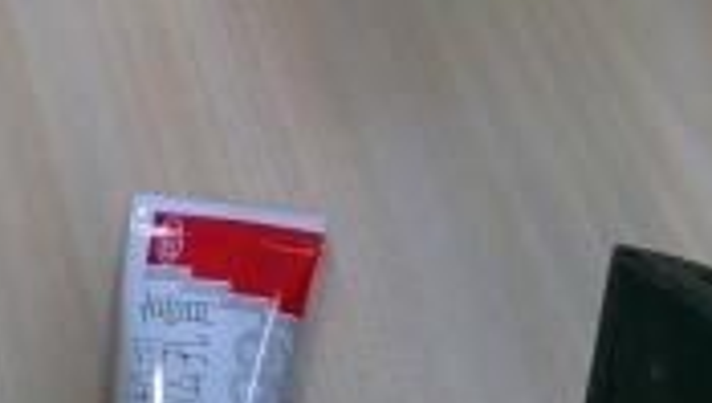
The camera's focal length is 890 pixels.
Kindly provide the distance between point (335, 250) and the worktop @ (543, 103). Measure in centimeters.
5.4 centimeters
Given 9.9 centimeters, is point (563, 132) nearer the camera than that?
no
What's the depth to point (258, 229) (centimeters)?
14.9 centimeters
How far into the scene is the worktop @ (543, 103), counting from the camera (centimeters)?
18.7 centimeters
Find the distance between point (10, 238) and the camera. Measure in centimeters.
14.8 centimeters
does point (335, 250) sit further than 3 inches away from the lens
yes
